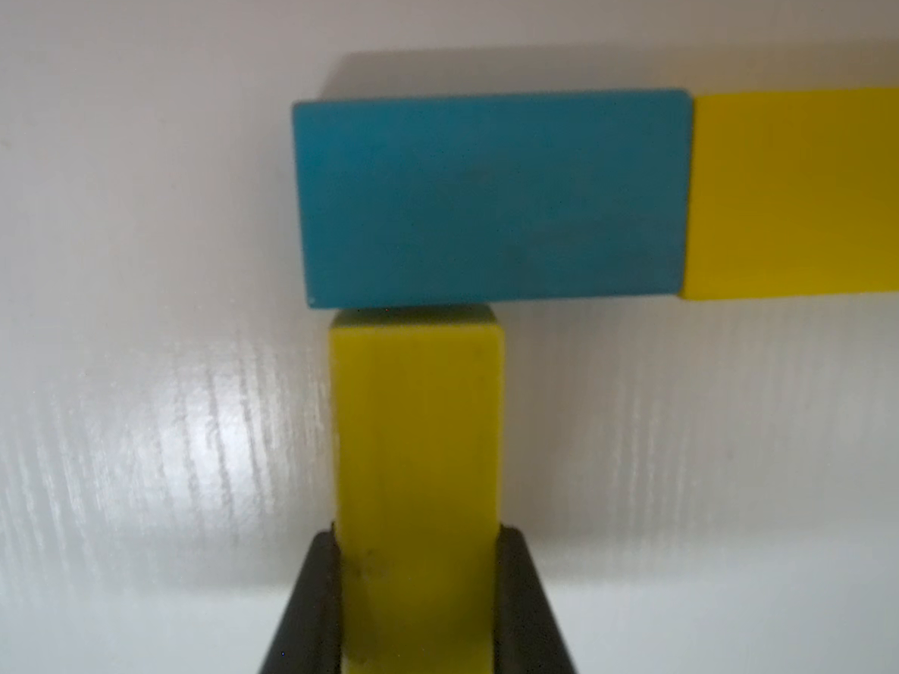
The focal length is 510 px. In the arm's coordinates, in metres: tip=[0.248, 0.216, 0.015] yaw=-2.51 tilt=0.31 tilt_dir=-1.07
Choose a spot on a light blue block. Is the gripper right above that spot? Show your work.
Light blue block: at (498, 197)
Where the gripper would land: (406, 572)
Gap right in the image ≈ 0.013 m
Gap up in the image ≈ 0.066 m
Image right, in the arm's axes = (cos(yaw), sin(yaw)) = (cos(-2.51), sin(-2.51)) = (-0.807, -0.590)
Image up, in the arm's axes = (-sin(yaw), cos(yaw)) = (0.590, -0.807)
Move = gap right * image right + gap up * image up = 0.013 * (-0.807, -0.590) + 0.066 * (0.590, -0.807) = (0.028, -0.061) m
Goal = tip + move = (0.248, 0.216) + (0.028, -0.061) = (0.276, 0.155) m
Length of the move = sqrt(0.028^2 + (-0.061)^2) = 0.067 m
Lined up (within 0.02 m)? 0.067 >= 0.02, so no
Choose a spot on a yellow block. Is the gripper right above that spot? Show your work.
Yellow block: at (872, 187)
Where the gripper would land: (406, 572)
Gap right in the image ≈ 0.074 m
Gap up in the image ≈ 0.067 m
Image right, in the arm's axes = (cos(yaw), sin(yaw)) = (cos(-2.51), sin(-2.51)) = (-0.807, -0.590)
Image up, in the arm's axes = (-sin(yaw), cos(yaw)) = (0.590, -0.807)
Move = gap right * image right + gap up * image up = 0.074 * (-0.807, -0.590) + 0.067 * (0.590, -0.807) = (-0.020, -0.098) m
Goal = tip + move = (0.248, 0.216) + (-0.020, -0.098) = (0.228, 0.118) m
Length of the move = sqrt((-0.020)^2 + (-0.098)^2) = 0.100 m
Lined up (within 0.02 m)? 0.100 >= 0.02, so no
